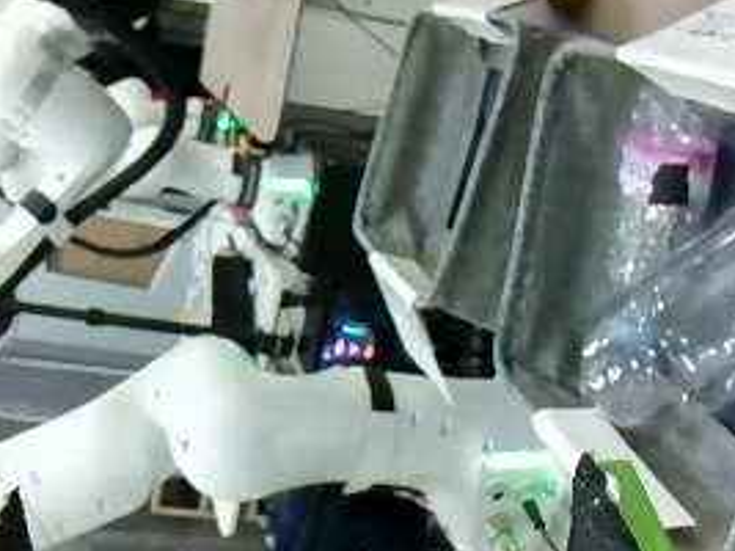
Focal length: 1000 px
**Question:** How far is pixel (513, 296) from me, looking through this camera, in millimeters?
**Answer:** About 646 millimeters.

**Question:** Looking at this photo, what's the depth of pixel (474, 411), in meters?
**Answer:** About 0.941 meters.

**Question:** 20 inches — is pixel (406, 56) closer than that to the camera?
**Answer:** No.

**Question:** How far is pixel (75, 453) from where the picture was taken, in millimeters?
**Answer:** About 843 millimeters.

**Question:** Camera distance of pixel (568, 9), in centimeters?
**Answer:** About 79.3 centimeters.

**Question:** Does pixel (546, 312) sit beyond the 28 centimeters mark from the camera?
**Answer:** Yes.

